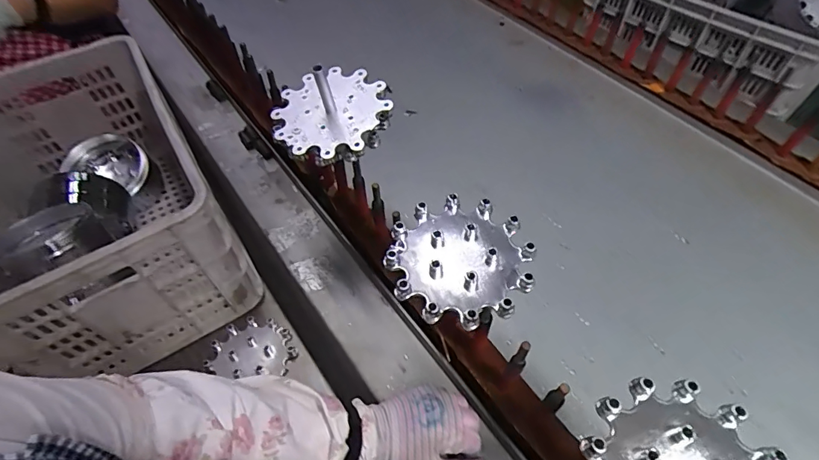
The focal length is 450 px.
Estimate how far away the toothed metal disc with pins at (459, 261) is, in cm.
45.6
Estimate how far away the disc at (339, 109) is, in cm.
56.0
